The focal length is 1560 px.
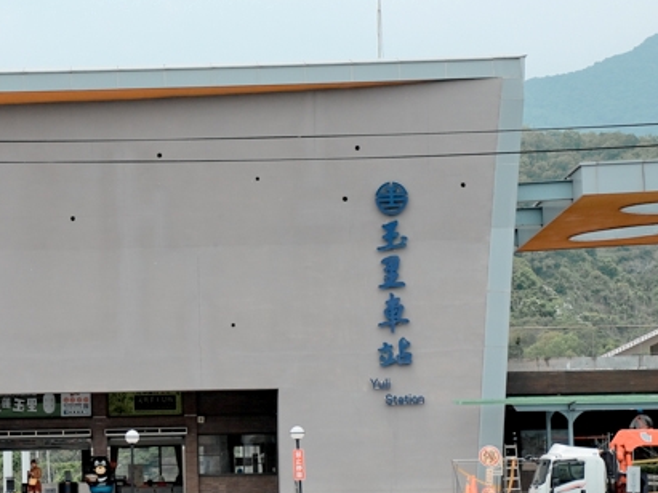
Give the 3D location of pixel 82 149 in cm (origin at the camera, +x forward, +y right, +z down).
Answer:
(5039, -799, -316)

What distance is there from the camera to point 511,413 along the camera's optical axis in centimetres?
6181

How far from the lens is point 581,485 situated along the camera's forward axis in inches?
1757

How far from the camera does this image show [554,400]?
56127mm

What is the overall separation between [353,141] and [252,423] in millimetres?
10723

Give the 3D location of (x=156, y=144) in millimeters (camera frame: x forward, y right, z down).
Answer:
(50666, -5612, -3308)

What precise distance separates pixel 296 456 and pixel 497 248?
33.4ft

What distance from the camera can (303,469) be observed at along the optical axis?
4991 cm

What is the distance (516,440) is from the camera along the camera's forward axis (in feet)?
203

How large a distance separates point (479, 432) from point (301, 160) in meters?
10.6

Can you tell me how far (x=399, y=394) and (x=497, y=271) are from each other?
16.7 ft

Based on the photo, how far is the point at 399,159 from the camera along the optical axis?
51297 mm

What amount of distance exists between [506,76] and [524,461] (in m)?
13.4

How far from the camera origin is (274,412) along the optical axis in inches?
2146

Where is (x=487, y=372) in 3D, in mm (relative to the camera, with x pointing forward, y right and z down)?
(51199, 5119, 4097)

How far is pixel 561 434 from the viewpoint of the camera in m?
63.5

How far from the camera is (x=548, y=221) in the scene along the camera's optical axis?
5964cm
